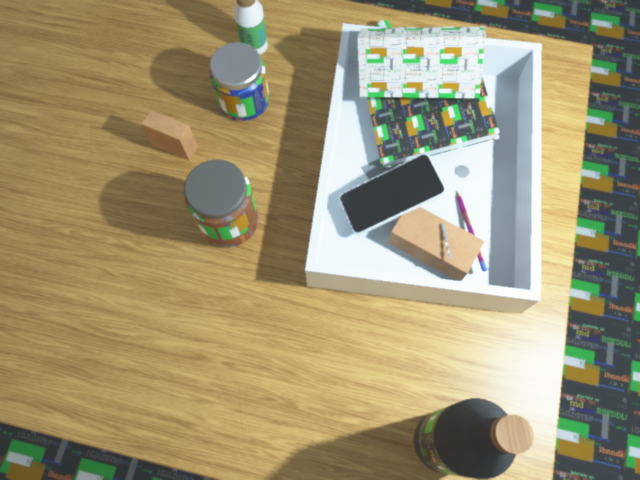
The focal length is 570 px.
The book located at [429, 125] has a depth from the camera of 85 cm.
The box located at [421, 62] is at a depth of 80 cm.
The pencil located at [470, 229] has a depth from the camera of 82 cm.
